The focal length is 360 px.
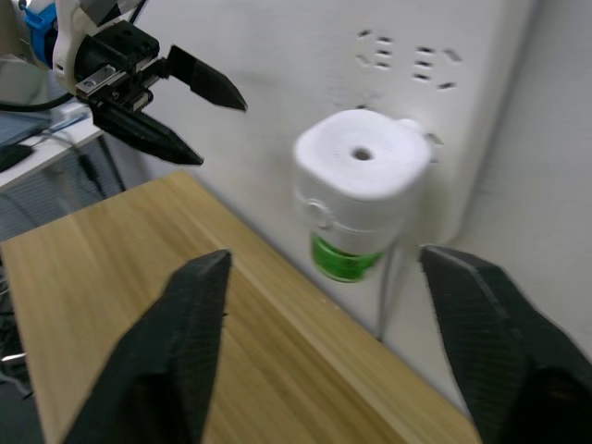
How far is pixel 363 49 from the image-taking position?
191mm

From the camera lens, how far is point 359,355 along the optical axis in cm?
35.0

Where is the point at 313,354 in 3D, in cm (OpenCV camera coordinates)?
(1.6, 13.0, 35.2)

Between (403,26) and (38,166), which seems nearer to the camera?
(403,26)

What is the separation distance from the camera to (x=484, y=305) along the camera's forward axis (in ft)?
0.24

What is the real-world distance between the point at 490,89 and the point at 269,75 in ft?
0.67

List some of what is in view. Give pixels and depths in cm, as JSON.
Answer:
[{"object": "green liquid bottle", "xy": [343, 259], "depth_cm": 19.7}, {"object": "mosquito repellent heater", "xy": [361, 190], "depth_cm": 15.2}]

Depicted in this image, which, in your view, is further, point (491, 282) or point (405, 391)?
point (405, 391)

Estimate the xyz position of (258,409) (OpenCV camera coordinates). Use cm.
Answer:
(-3.4, 16.4, 31.4)

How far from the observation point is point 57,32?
0.22 m

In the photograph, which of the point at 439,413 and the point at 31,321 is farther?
the point at 31,321

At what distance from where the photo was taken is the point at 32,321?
1.319 feet

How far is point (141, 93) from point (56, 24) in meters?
0.06

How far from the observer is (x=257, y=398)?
32.1 cm

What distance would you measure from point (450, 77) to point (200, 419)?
0.536ft

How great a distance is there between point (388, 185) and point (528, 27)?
8.6 cm

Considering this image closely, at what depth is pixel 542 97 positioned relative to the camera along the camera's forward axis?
0.16m

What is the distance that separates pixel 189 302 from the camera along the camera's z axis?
0.236 feet
